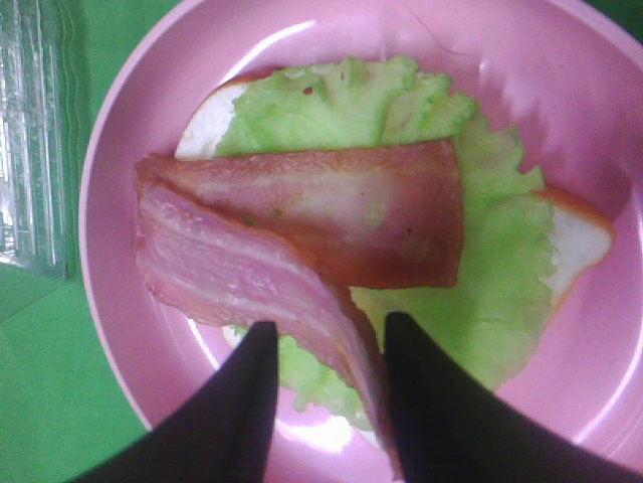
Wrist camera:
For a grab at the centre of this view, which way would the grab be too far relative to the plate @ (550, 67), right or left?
Left
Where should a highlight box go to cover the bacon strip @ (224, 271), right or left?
Left
